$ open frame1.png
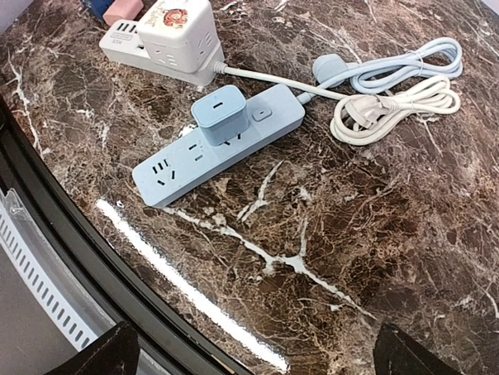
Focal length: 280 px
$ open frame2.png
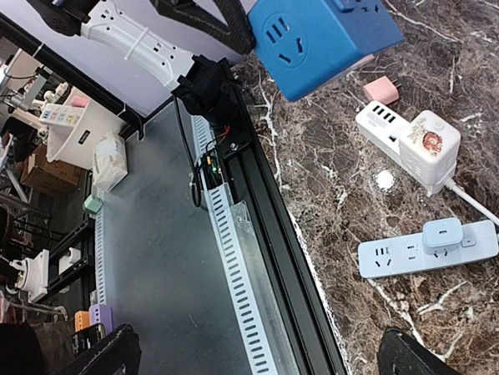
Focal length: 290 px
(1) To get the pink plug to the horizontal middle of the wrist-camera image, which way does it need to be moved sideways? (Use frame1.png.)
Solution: right
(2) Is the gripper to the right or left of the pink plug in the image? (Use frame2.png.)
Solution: left
